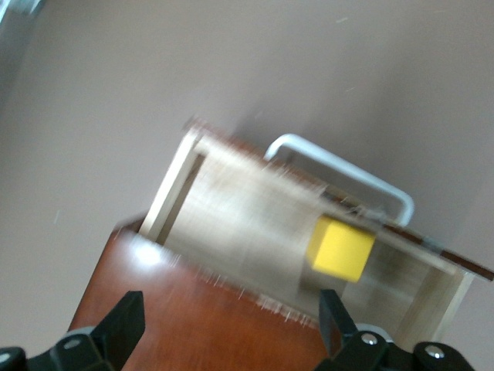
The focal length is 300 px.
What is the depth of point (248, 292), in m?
0.260
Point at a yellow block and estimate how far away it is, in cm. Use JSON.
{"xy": [338, 250], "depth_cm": 30.3}
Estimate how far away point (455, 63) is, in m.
0.441
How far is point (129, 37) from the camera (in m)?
0.445
